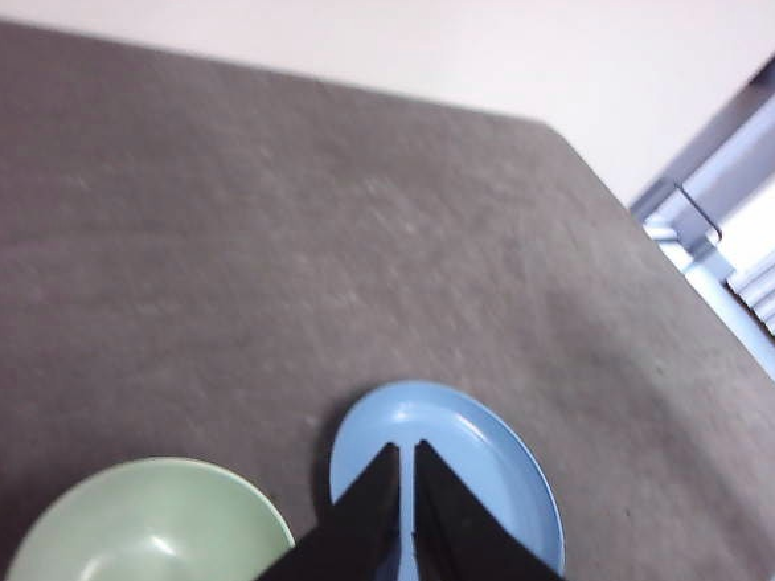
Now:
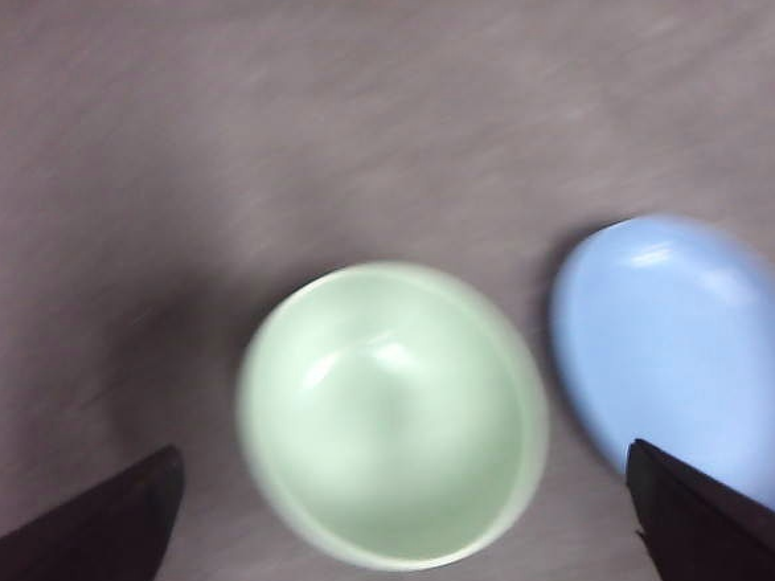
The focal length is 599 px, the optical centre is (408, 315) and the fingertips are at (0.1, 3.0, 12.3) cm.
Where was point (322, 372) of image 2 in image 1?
[94, 574]
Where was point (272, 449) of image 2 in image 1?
out of view
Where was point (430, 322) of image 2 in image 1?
[207, 506]
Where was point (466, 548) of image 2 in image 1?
out of view
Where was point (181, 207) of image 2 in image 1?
out of view
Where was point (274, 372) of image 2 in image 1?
out of view
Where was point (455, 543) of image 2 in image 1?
out of view
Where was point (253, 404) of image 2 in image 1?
out of view
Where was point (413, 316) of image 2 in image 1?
[191, 504]
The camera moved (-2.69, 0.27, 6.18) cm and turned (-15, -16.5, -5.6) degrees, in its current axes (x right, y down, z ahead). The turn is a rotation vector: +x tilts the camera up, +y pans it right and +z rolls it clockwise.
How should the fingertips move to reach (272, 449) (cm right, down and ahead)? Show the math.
Same point in image 1: out of view, so can't triangulate
Depth by eye ≈ 26.2 cm
Right of the camera = (x - centre x) · depth / focal length = (272 - 408) · 26.2 / 599 = -5.9 cm
Down from the camera = (y - centre y) · depth / focal length = (449 - 315) · 26.2 / 599 = 5.9 cm
From the fingertips = (right, down, depth) - fingertips = (-5.9, 5.9, 26.2) - (0.1, 3.0, 12.3) = (-6.0, 2.9, 13.9) cm
Between the fingers? no
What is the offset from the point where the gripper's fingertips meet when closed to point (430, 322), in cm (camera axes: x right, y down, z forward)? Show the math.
Same point in image 1: (207, 506)
Lens distortion: small
Without the rotation = (207, 506) rotated by (15, 16.5, 5.6) degrees = (383, 327)
Parallax in x = 383 - 430 = -47 px
Pixels from centre = 383 - 408 = -25 px
Depth = (focal length · move right - pixels from centre · move ahead) / parallax = (599 · (-2.69) - (-25) · 6.18) / (-47) = (-1611.31 - (-154.5)) / (-47) = -1456.81 / (-47) = 31.0 cm
Right of the camera = (x - centre x) · depth / focal length = (430 - 408) · 31.0 / 599 = 1.1 cm
Down from the camera = (y - centre y) · depth / focal length = (322 - 315) · 31.0 / 599 = 0.4 cm
From the fingertips = (right, down, depth) - fingertips = (1.1, 0.4, 31.0) - (0.1, 3.0, 12.3) = (1.0, -2.6, 18.7) cm
Between the fingers? no
